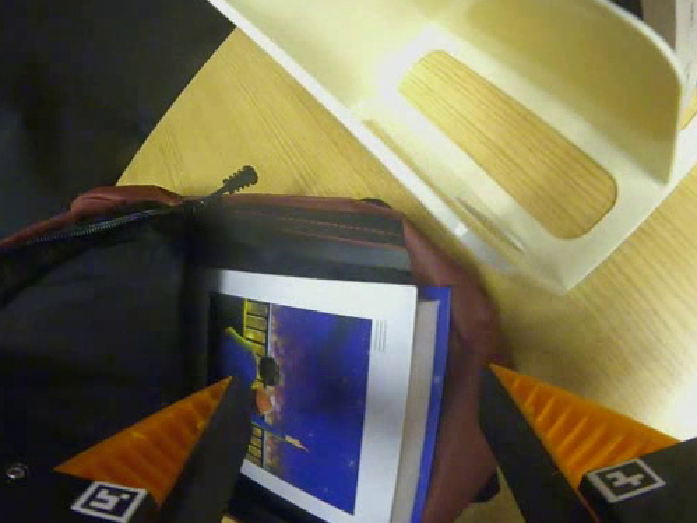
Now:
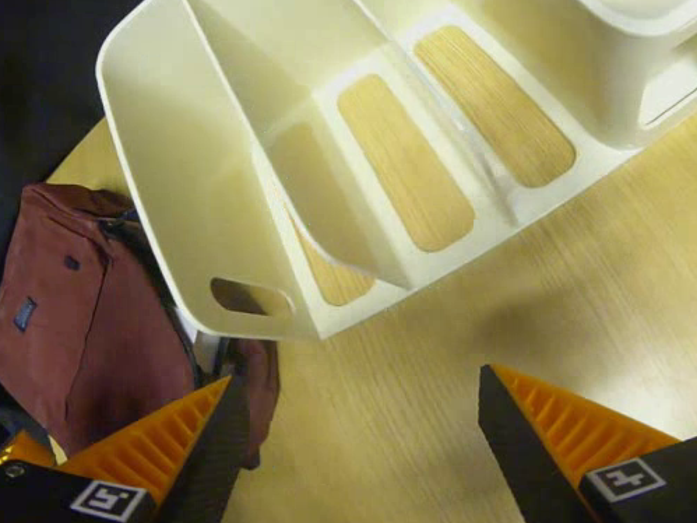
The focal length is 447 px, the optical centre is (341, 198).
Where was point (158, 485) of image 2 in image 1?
on the gripper
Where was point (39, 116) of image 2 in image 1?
[75, 137]
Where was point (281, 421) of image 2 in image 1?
hidden
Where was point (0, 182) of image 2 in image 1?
[39, 225]
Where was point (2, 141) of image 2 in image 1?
[34, 172]
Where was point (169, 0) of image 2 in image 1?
out of view
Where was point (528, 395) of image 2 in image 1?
on the gripper
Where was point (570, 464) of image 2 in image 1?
on the gripper
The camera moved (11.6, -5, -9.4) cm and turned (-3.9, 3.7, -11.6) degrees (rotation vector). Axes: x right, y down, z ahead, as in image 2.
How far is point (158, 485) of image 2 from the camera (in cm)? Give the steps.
In image 1: it moves with the camera, so can't triangulate
Depth by eye ≈ 7.6 cm
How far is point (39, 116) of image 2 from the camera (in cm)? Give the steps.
In image 1: (75, 137)
Lens distortion: too large to triangulate
Depth by eye ≈ 52.2 cm
